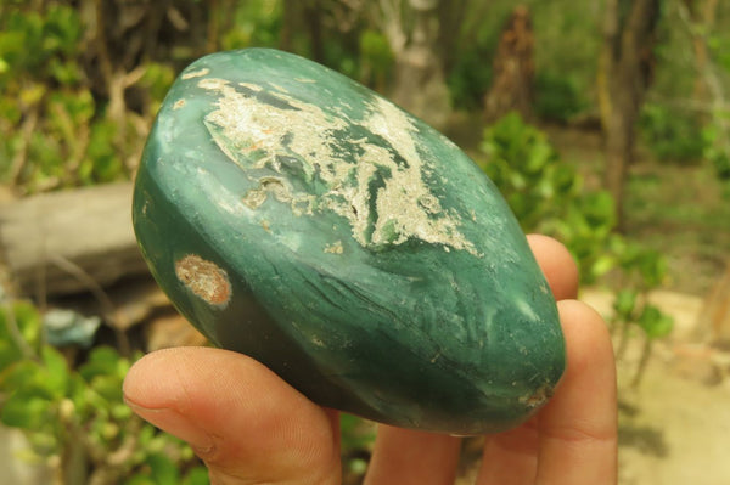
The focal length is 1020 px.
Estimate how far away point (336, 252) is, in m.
0.182
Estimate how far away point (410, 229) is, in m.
0.188
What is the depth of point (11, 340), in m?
0.268
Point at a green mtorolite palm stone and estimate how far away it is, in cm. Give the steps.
Location: (344, 246)
Endpoints: (162, 111), (545, 399)
Apparent size = sqrt((545 - 162)^2 + (399 - 111)^2) = 479 px
Real size: about 8.8 cm
Distance from the camera = focal length * real size / apparent size = 1020 * 8.8 / 479 = 18.7 cm
